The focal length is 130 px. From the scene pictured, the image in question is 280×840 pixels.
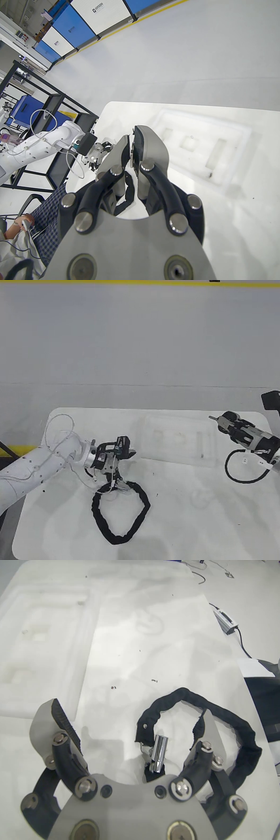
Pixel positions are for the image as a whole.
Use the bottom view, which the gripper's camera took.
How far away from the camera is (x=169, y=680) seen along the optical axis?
259 millimetres

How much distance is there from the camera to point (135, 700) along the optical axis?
0.234 meters

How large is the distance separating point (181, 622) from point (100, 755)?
36.1 cm

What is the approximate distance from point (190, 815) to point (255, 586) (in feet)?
9.877

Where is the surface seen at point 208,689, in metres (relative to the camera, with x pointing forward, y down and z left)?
(0.263, -0.021, -0.139)

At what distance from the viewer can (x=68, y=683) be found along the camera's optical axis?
0.203 m

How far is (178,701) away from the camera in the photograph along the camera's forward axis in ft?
0.753

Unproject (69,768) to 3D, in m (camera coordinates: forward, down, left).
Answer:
(0.063, 0.036, 0.037)

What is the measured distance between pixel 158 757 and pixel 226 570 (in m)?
2.917

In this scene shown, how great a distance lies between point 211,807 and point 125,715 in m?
0.171

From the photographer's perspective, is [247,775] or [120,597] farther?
[120,597]

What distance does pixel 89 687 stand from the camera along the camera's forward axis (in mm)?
230

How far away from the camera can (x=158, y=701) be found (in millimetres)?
222

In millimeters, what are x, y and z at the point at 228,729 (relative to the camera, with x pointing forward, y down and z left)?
(235, 54, -164)

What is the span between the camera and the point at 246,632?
4.329 ft

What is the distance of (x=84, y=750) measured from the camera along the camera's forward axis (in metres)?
0.191

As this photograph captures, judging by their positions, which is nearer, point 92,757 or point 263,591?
point 92,757

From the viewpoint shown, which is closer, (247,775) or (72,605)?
(247,775)

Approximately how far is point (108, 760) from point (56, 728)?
134 mm

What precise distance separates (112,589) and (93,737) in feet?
1.307

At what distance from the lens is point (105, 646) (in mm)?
269

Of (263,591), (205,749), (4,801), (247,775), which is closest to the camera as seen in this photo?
(205,749)

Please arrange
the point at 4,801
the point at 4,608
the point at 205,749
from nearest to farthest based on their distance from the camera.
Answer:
the point at 205,749, the point at 4,801, the point at 4,608
